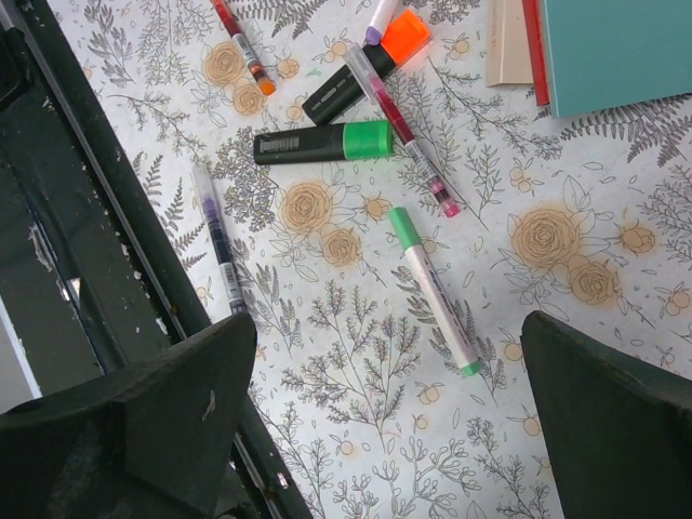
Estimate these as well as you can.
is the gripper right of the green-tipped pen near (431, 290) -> no
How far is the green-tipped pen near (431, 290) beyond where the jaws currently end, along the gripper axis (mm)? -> 104 millimetres
